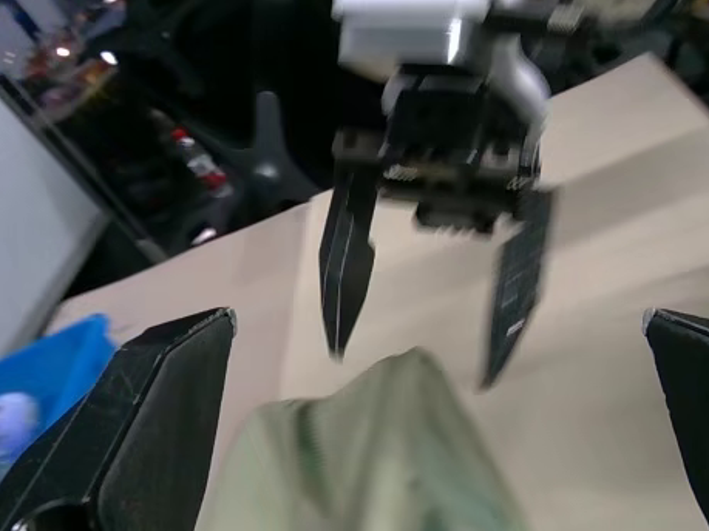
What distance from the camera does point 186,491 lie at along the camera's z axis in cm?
7.9

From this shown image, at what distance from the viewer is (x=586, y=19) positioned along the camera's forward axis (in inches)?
7.63

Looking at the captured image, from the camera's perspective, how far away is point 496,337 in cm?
22.1

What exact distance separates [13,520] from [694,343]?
0.089 metres

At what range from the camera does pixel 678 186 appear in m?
0.444

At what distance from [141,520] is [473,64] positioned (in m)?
0.172

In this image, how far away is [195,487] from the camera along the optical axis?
3.28 inches

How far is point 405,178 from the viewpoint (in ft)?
0.788

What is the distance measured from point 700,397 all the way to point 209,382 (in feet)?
0.238

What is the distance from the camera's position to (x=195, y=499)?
8.3 cm

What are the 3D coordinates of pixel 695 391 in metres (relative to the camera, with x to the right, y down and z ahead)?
(0.051, 0.019, 0.086)

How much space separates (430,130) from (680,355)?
0.143 m

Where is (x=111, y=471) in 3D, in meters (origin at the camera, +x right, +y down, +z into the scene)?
(-0.024, 0.021, 0.062)

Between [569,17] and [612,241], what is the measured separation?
0.281m

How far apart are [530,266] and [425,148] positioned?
5.8 cm

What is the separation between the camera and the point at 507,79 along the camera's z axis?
0.700 feet

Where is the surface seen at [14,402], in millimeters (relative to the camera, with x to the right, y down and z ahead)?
(-338, 137, 617)

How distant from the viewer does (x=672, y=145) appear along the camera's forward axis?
0.481 meters
